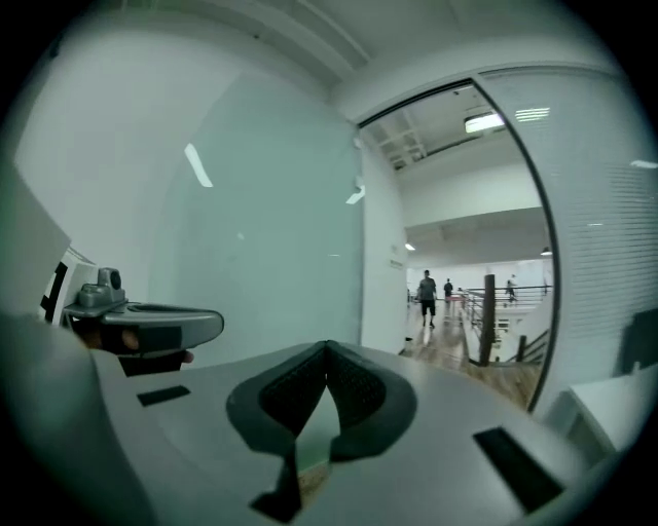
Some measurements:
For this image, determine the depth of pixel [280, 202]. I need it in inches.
28.4
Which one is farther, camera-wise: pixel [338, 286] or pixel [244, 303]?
pixel [338, 286]
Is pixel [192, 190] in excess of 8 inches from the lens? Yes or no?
Yes.
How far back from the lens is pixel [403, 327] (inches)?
84.5
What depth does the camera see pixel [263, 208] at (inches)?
26.2
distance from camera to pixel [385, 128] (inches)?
69.3
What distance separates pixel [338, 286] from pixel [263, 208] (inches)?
23.7
